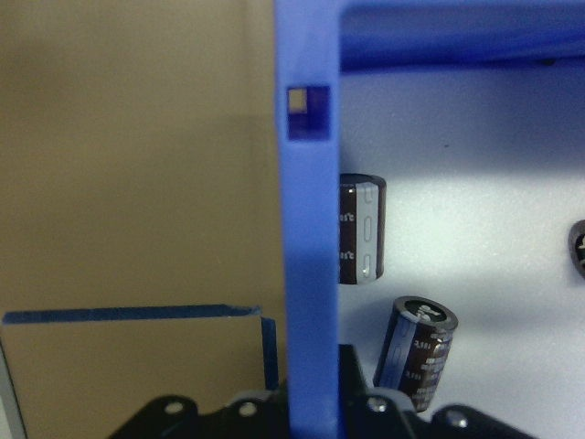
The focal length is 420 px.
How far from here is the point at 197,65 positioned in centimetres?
25.5

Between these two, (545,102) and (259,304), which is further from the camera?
(259,304)

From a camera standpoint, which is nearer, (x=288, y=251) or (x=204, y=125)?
(x=288, y=251)

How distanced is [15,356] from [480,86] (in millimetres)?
350

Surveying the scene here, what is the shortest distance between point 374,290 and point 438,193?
2.48 inches

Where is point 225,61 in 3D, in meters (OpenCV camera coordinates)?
(-0.043, -0.095, 0.254)

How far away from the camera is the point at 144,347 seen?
0.305 m

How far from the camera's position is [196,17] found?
24.8 cm

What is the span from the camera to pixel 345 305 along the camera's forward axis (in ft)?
0.776

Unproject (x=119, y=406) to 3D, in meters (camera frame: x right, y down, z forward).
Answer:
(-0.133, 0.141, 0.318)

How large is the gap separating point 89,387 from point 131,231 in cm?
12.8

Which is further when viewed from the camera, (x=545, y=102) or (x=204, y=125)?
(x=204, y=125)

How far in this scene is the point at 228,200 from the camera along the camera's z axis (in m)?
0.277

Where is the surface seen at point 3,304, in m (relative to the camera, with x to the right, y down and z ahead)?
(-0.204, 0.059, 0.293)

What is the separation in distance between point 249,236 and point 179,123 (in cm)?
8.5

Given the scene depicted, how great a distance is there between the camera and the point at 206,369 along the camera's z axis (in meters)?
0.312

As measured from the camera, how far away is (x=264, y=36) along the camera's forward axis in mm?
251

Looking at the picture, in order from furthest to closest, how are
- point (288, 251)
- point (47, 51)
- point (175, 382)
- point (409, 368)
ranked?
point (175, 382)
point (47, 51)
point (409, 368)
point (288, 251)

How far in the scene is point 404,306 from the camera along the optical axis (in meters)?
0.210

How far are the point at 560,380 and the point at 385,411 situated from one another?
201mm

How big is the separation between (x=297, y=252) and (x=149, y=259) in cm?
22.7

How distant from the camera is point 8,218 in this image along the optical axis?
0.277 meters

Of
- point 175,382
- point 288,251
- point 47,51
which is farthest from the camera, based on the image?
point 175,382
